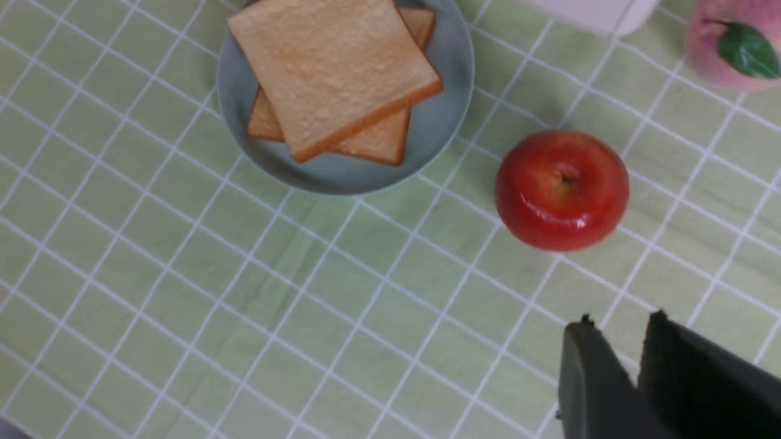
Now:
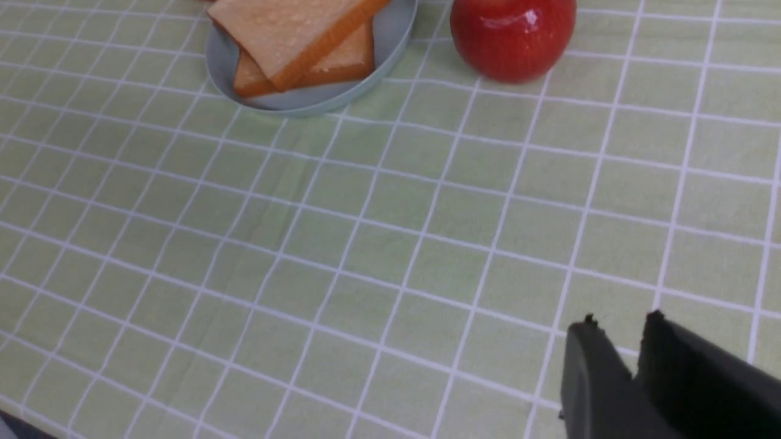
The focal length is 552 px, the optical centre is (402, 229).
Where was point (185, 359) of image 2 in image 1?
[171, 414]
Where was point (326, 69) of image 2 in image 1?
[353, 151]
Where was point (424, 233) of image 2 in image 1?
[416, 360]
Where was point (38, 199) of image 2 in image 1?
[7, 176]
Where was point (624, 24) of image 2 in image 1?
[662, 203]
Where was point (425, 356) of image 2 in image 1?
out of view
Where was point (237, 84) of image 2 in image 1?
[251, 129]
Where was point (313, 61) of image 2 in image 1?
[342, 139]
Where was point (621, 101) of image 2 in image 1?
[629, 289]
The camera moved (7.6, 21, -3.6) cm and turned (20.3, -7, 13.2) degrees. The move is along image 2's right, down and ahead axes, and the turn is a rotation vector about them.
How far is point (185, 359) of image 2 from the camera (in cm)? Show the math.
Same point in image 1: (171, 414)
Lens distortion: small
Corrected for the turn = (171, 414) rotated by (-20.3, 7, -13.2) degrees = (285, 711)
Parallax in y = 711 − 359 = 352 px
Pixels from centre = 711 − 229 = 482 px
Depth = (focal length × move down − pixels from centre × move ahead) ÷ parallax = (552 × 21 − 482 × (-3.6)) ÷ 352 = (11592 − (-1735.2)) ÷ 352 = 13327.2 ÷ 352 = 37.9 cm
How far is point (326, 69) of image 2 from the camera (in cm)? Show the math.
Same point in image 1: (353, 151)
Lens distortion: small
Corrected for the turn = (353, 151) rotated by (-20.3, 7, -13.2) degrees = (427, 353)
Parallax in y = 353 − 69 = 284 px
Pixels from centre = 353 − 229 = 124 px
Depth = (focal length × move down − pixels from centre × move ahead) ÷ parallax = (552 × 21 − 124 × (-3.6)) ÷ 284 = (11592 − (-446.4)) ÷ 284 = 12038.4 ÷ 284 = 42.4 cm
